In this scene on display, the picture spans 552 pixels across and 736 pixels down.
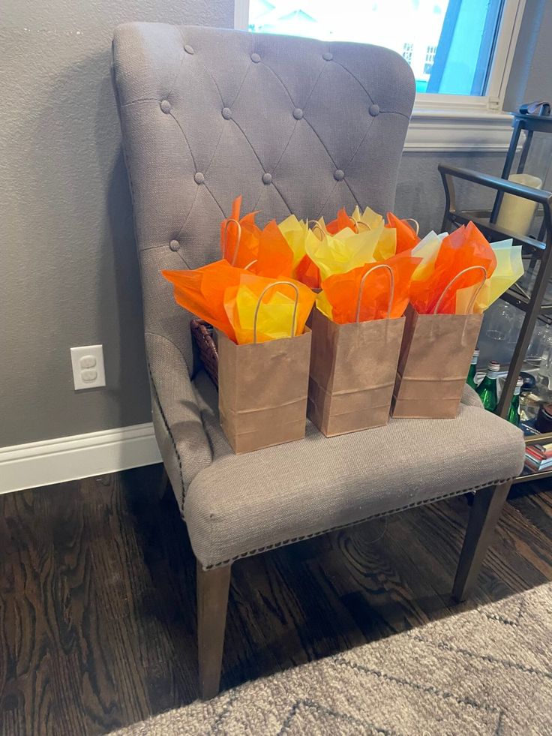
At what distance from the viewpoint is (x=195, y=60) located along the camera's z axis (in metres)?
1.01

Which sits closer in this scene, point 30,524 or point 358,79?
point 358,79

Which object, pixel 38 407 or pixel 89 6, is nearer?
pixel 89 6

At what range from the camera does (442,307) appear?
3.08 feet

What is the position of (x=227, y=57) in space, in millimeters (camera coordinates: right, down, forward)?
(-91, -584, 1029)

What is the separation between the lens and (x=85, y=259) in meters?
1.28

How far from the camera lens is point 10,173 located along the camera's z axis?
1.15 m

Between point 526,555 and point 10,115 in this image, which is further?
point 526,555

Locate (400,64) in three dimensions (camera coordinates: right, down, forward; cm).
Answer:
(26, -63, 113)

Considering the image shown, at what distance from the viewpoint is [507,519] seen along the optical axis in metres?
1.44

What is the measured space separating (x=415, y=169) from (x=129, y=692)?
1400 mm

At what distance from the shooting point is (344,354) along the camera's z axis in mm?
875

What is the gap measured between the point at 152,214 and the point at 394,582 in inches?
37.1

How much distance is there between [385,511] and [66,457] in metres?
0.91

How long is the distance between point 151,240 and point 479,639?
1035 mm

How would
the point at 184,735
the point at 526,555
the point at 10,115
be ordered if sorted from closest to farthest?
the point at 184,735 → the point at 10,115 → the point at 526,555

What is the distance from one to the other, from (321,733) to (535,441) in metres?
0.89

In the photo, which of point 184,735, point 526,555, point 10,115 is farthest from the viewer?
point 526,555

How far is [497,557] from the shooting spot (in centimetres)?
132

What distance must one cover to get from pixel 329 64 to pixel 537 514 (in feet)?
4.01

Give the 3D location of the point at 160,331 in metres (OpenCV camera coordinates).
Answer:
(-0.22, -0.07, 1.07)

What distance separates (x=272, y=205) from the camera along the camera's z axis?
1146 millimetres

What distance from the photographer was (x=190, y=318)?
3.57 feet
